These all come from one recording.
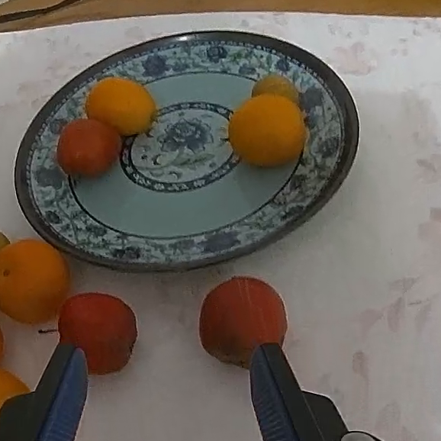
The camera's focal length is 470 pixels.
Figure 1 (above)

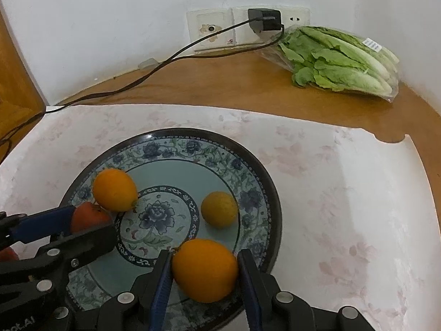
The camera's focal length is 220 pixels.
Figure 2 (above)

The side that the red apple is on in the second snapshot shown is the left.
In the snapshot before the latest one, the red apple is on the left.
